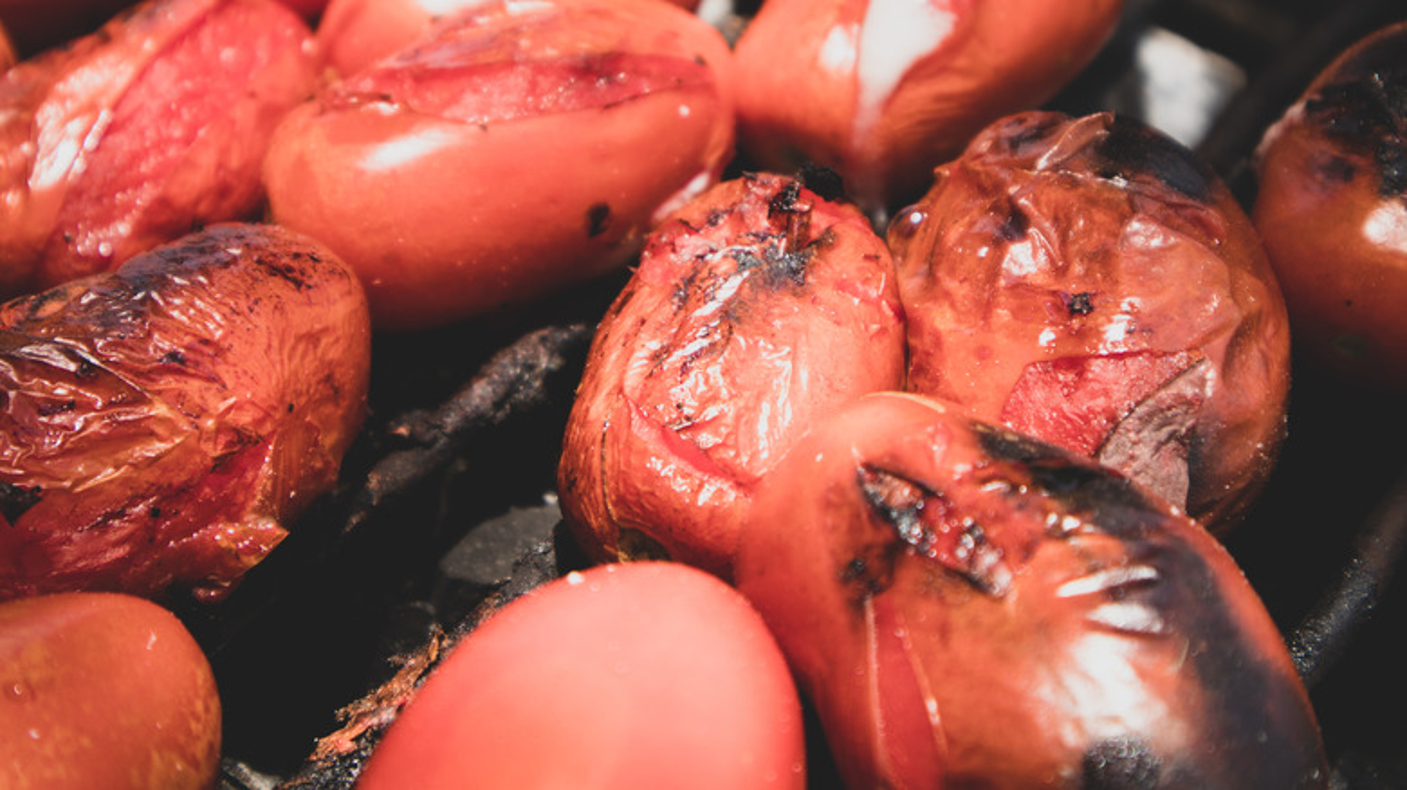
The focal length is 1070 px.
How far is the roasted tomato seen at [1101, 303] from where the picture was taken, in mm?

123 mm.

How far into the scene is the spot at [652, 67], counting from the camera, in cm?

15.0 cm.

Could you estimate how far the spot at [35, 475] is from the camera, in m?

0.113 m.

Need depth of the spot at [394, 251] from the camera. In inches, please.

5.6 in.

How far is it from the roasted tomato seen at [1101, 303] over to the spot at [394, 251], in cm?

9.0 cm.

